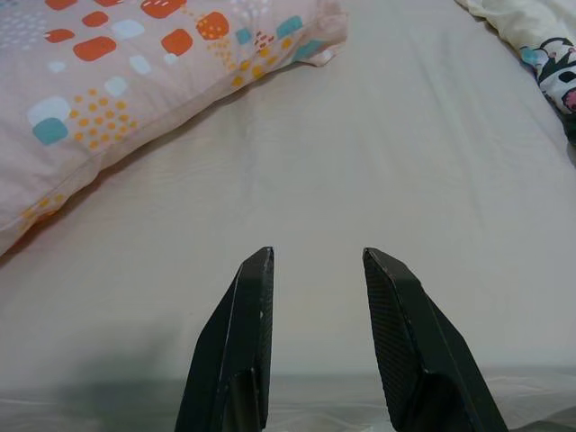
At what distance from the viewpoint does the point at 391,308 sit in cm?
8.4

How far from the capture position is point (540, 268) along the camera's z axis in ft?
1.277

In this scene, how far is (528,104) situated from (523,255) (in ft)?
0.912

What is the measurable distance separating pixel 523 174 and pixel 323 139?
10.23 inches

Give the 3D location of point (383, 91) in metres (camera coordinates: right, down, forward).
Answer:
(0.140, -0.171, 0.525)

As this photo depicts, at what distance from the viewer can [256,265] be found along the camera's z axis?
96mm

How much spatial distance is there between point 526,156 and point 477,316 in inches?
9.98

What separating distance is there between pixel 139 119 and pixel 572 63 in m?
0.631

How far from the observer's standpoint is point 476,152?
0.477m

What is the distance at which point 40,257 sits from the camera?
1.174ft

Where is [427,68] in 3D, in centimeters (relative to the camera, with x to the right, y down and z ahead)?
(22.4, -22.4, 57.6)

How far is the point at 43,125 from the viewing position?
318 millimetres

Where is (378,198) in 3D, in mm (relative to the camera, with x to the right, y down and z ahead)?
(105, -14, 418)

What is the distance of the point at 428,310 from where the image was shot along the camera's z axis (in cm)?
7.9

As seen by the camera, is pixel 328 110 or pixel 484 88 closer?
pixel 328 110

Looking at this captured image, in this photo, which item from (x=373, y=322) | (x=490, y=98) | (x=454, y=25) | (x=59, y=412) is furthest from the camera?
(x=454, y=25)

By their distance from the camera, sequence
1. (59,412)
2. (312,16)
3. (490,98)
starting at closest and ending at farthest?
(59,412)
(312,16)
(490,98)

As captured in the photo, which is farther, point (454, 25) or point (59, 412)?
point (454, 25)

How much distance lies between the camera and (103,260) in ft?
1.188

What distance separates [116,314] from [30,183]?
0.139m

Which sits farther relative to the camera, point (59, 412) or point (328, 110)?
point (328, 110)

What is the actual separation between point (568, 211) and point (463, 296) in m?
0.196

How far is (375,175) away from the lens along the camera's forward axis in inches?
17.14
